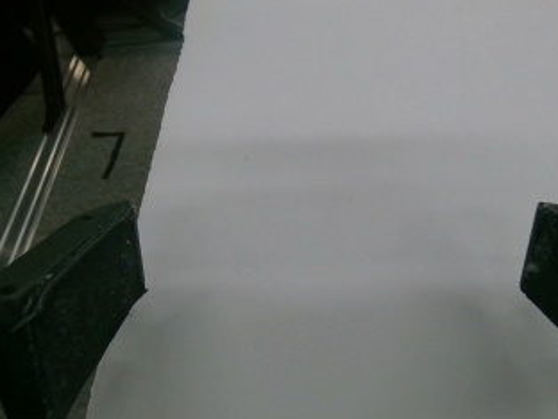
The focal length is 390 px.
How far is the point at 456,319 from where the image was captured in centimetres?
11.8

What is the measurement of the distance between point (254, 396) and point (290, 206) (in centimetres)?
6.4

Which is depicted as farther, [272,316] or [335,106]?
[335,106]

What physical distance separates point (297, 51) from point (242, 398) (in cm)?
15.2

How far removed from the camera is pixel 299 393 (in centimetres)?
11.3

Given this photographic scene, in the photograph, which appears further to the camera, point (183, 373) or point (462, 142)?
point (462, 142)

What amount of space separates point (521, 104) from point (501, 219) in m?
0.057

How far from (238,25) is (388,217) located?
0.433 ft

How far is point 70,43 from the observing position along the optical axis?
1.200m

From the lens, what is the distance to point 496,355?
0.111 metres

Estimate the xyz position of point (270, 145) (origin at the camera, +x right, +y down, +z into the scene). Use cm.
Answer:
(-0.3, -2.6, 16.0)

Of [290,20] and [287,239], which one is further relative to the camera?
[290,20]

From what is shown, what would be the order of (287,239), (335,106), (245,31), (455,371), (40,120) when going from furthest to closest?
(40,120) → (245,31) → (335,106) → (287,239) → (455,371)

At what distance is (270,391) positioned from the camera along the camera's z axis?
0.374 feet

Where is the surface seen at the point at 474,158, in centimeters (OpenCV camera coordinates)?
(7.5, -2.0, 14.6)

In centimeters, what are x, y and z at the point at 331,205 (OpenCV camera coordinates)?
(2.0, -0.2, 14.3)

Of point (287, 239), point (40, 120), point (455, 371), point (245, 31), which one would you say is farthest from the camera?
point (40, 120)

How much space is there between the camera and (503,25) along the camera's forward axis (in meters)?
0.180

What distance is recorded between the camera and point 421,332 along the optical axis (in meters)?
0.117

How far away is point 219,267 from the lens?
13.6 cm

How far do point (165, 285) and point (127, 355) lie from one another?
0.080 feet

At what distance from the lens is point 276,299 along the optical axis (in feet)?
0.418

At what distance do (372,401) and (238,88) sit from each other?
0.451 feet
